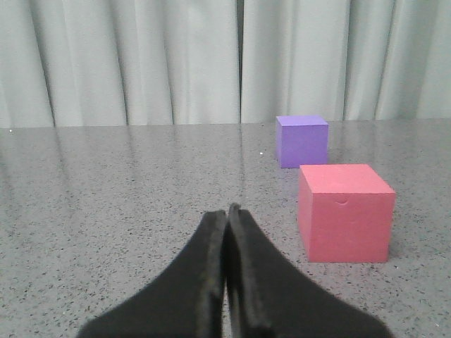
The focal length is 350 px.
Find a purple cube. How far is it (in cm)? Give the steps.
Pixel: (301, 135)
Opposite edges: (276, 141), (327, 141)
Span in the image = 327 - 276 = 51 px
True span ~ 6.6 cm
Distance = focal length * true span / span in the image = 350 * 6.6 / 51 = 45.3 cm
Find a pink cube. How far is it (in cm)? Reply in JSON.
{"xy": [347, 202], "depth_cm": 25.8}
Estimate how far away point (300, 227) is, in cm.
31.3
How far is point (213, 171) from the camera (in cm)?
47.1
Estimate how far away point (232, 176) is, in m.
0.450
